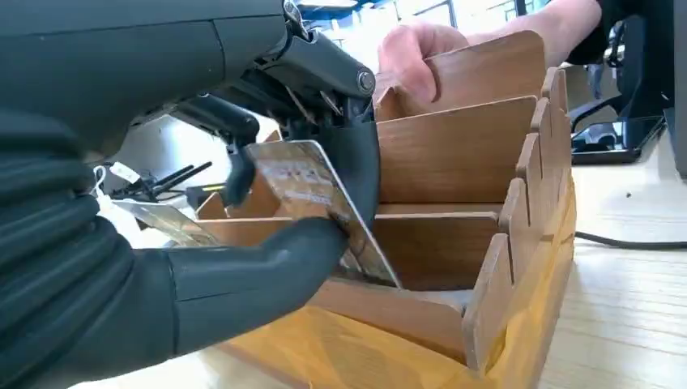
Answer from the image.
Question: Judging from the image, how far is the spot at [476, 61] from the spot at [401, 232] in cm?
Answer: 12

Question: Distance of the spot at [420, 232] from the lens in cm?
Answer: 13

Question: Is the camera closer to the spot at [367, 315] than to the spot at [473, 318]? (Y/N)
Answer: N

